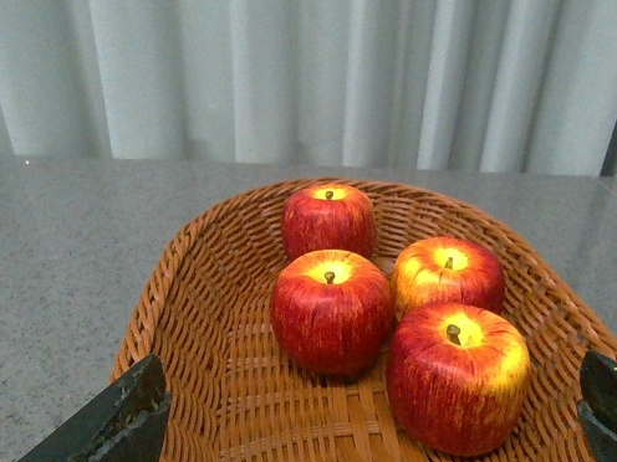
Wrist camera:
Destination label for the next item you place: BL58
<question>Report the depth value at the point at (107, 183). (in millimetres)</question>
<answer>599 mm</answer>
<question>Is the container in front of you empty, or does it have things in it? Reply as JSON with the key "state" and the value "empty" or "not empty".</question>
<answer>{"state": "not empty"}</answer>
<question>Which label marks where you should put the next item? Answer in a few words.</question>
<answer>BL58</answer>
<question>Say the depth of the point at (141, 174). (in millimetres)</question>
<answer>628 mm</answer>
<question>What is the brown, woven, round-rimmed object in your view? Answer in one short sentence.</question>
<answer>It is a wicker basket.</answer>
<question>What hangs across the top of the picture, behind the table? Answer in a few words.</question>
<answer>A pale, pleated curtain</answer>
